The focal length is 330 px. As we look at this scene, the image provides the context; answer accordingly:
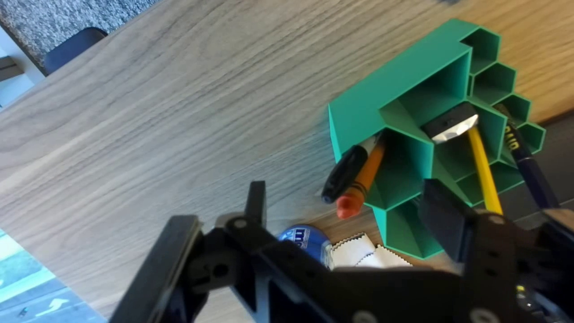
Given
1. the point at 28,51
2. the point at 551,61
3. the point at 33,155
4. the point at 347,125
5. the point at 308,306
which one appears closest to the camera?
the point at 308,306

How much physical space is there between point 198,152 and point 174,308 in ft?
0.724

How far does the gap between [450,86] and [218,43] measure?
165 millimetres

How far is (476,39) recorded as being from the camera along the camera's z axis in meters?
0.207

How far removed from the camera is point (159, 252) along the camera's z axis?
0.331 ft

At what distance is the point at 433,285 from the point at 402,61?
18.0 cm

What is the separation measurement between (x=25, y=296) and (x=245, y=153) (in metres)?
2.037

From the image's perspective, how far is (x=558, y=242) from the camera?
0.347 ft

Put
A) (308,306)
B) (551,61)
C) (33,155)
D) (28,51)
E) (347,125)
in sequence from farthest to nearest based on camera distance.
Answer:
(28,51), (33,155), (551,61), (347,125), (308,306)

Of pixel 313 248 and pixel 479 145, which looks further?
pixel 313 248

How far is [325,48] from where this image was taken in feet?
0.803

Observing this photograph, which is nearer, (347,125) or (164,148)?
(347,125)

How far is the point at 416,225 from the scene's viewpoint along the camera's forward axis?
0.809 feet

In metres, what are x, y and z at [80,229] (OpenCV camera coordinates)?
(-0.217, 0.071, 0.348)

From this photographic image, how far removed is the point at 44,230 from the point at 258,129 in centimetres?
26.6

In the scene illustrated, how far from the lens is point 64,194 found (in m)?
0.327

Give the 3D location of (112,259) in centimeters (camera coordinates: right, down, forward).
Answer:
(-19.4, 11.0, 36.7)

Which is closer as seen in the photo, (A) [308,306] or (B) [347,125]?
(A) [308,306]

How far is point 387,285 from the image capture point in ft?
0.293

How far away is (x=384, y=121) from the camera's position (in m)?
0.185

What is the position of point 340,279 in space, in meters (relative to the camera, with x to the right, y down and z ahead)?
(0.013, 0.029, 0.080)

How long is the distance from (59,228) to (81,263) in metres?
0.051

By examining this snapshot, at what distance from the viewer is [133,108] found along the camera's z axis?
278mm
